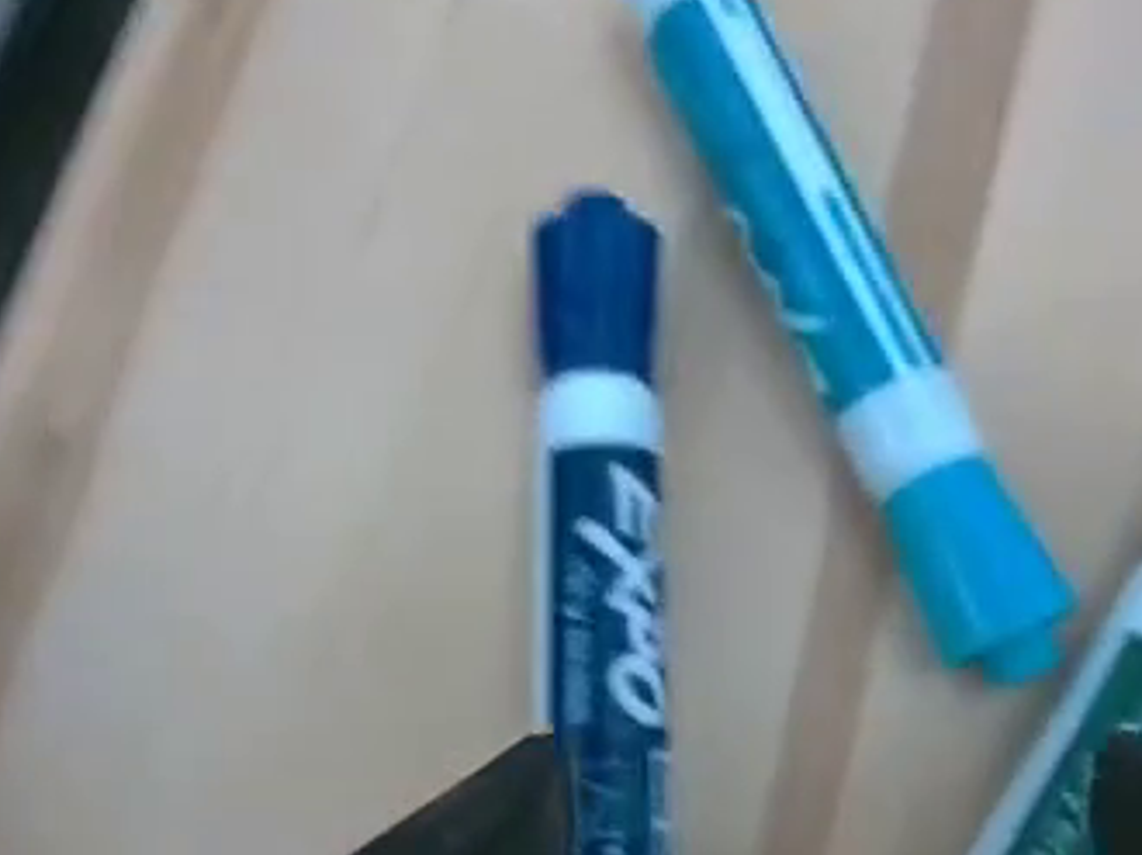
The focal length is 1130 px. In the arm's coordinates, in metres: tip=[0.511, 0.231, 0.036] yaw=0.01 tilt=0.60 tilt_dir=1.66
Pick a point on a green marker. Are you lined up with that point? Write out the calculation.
Green marker: at (1102, 780)
Where the gripper would land, going straight down: (818, 788)
Error right in the picture: about 0.025 m
Error up in the picture: about -0.001 m
Picture right, in the arm's axes = (cos(yaw), sin(yaw)) = (cos(0.01), sin(0.01)) = (1.000, 0.010)
Picture up, in the arm's axes = (-sin(yaw), cos(yaw)) = (-0.010, 1.000)
Move = error right * picture right + error up * picture up = 0.025 * (1.000, 0.010) + (-0.001) * (-0.010, 1.000) = (0.025, -0.001) m
Target = tip + move = (0.511, 0.231) + (0.025, -0.001) = (0.536, 0.230) m
Distance to move = sqrt(0.025^2 + (-0.001)^2) = 0.025 m
Lined up (within 0.02 m)? 0.025 >= 0.02, so no
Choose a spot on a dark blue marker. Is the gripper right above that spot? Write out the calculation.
Dark blue marker: at (590, 607)
Where the gripper would land, going straight down: (818, 788)
Error right in the picture: about -0.029 m
Error up in the picture: about 0.021 m
Picture right, in the arm's axes = (cos(yaw), sin(yaw)) = (cos(0.01), sin(0.01)) = (1.000, 0.010)
Picture up, in the arm's axes = (-sin(yaw), cos(yaw)) = (-0.010, 1.000)
Move = error right * picture right + error up * picture up = -0.029 * (1.000, 0.010) + 0.021 * (-0.010, 1.000) = (-0.029, 0.021) m
Target = tip + move = (0.511, 0.231) + (-0.029, 0.021) = (0.482, 0.252) m
Distance to move = sqrt((-0.029)^2 + 0.021^2) = 0.036 m
Lined up (within 0.02 m)? 0.036 >= 0.02, so no
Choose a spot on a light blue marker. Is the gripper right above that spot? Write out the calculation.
Light blue marker: at (842, 295)
Where the gripper would land, going straight down: (818, 788)
Error right in the picture: about 0.004 m
Error up in the picture: about 0.063 m
Picture right, in the arm's axes = (cos(yaw), sin(yaw)) = (cos(0.01), sin(0.01)) = (1.000, 0.010)
Picture up, in the arm's axes = (-sin(yaw), cos(yaw)) = (-0.010, 1.000)
Move = error right * picture right + error up * picture up = 0.004 * (1.000, 0.010) + 0.063 * (-0.010, 1.000) = (0.003, 0.063) m
Target = tip + move = (0.511, 0.231) + (0.003, 0.063) = (0.514, 0.294) m
Distance to move = sqrt(0.003^2 + 0.063^2) = 0.063 m
Lined up (within 0.02 m)? 0.063 >= 0.02, so no
